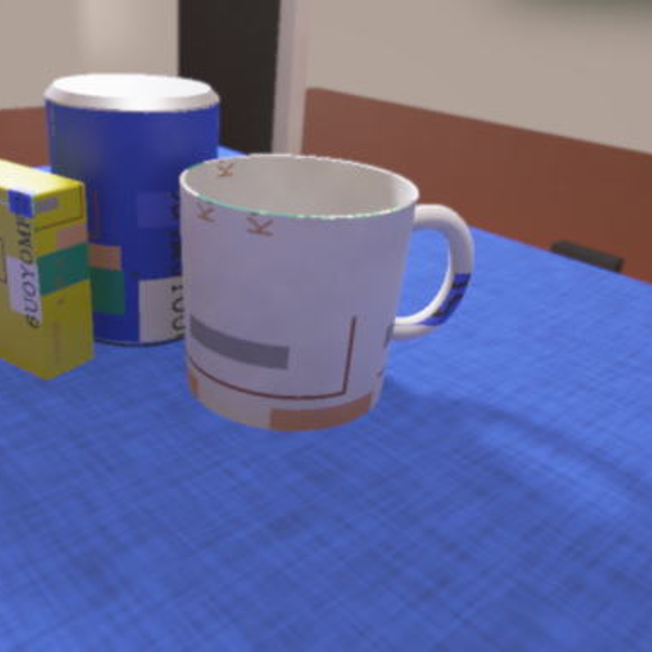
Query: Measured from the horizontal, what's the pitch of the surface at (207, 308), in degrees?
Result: 88
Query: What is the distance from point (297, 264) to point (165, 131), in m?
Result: 0.088
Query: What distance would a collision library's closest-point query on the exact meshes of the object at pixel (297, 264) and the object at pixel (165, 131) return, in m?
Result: 0.007
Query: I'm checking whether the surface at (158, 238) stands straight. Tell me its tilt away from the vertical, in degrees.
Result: 0
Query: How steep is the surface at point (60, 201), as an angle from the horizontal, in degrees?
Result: 90
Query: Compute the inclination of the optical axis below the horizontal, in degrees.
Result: 25
